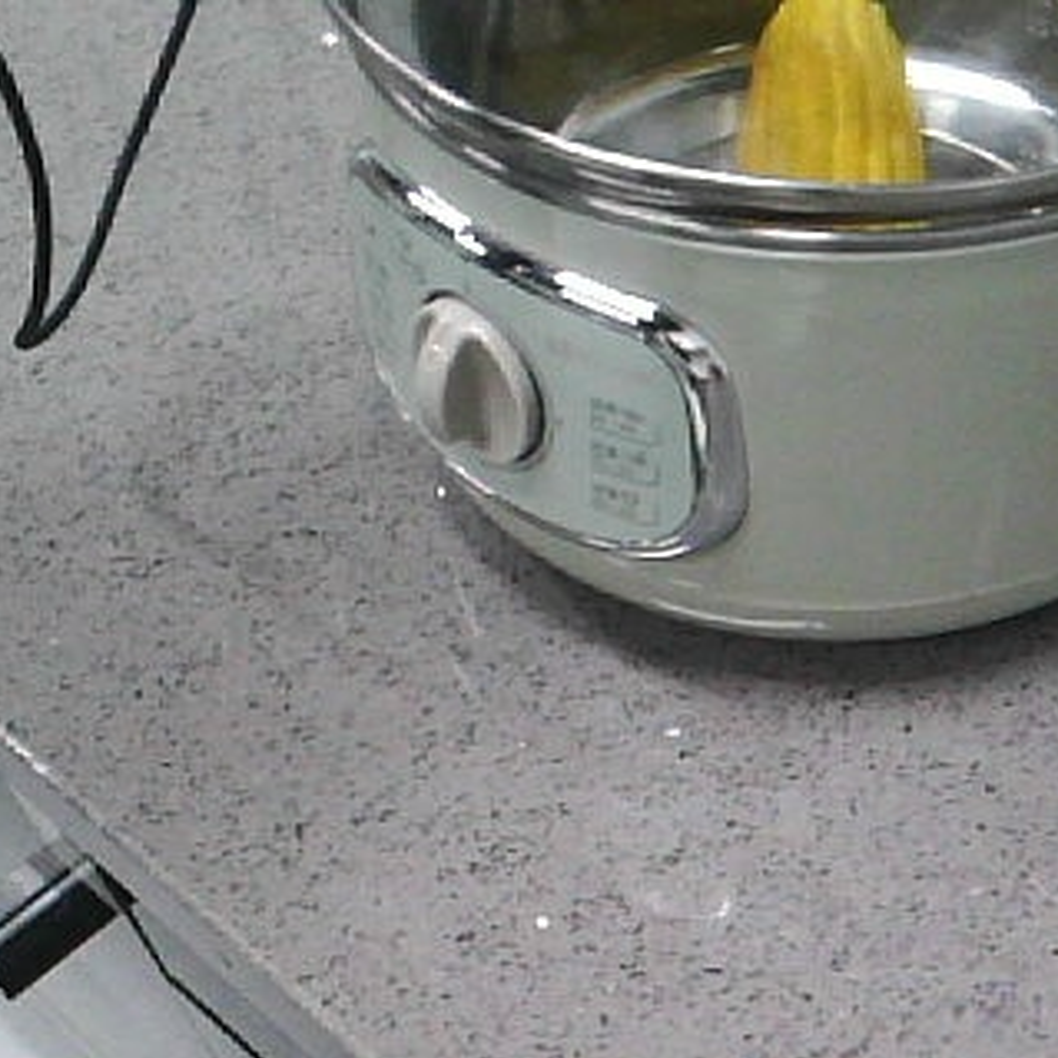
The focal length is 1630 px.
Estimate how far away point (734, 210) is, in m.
0.32
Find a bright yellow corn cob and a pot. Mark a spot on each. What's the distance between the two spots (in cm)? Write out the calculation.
Bright yellow corn cob: pixel (834, 114), depth ≈ 41.2 cm
Pot: pixel (774, 406), depth ≈ 34.4 cm
Difference across the image ≈ 8.9 cm
Depth difference = 41.2 − 34.4 = 6.8 cm
Total distance = √(difference across the image² + depth difference²) = √(8.9² + 6.8²) = 11.2 cm
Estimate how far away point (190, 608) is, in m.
0.44
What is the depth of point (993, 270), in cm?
32.1
